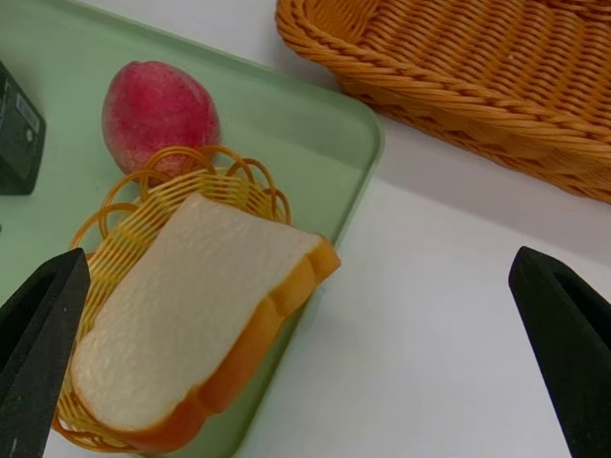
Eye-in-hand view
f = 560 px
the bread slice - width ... 12.7 centimeters
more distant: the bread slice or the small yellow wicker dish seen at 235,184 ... the small yellow wicker dish
